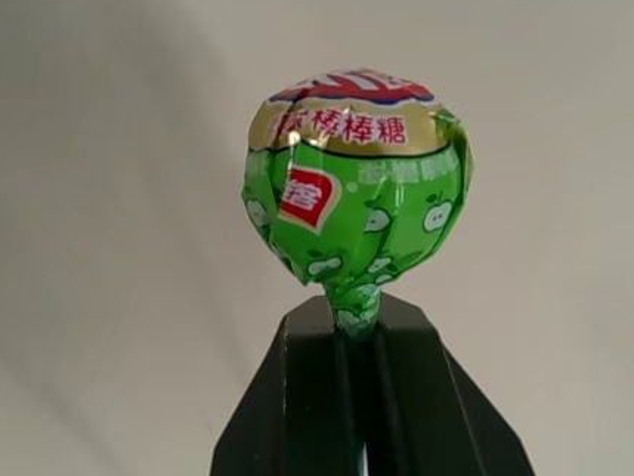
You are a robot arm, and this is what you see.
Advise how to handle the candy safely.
Hold it gently by the stick and avoid squeezing or knocking the round candy, which could crack.
Could you tell me how far apart pixel (330, 314) and the green lollipop at (356, 191) really are?
0.9 inches
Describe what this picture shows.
A lollipop in a shiny green wrapper with a gold band, apple pictures and Chinese writing is held between dark gripper fingers against a plain pale background.
Distance of the green lollipop at (356, 191) from the lens?
2.7 inches
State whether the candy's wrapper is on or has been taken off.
The wrapper is still on.
In this image, which is closer: pixel (387, 331) or pixel (192, 51)?
Pixel (387, 331)
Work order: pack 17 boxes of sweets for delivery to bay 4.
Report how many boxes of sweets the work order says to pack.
17 boxes
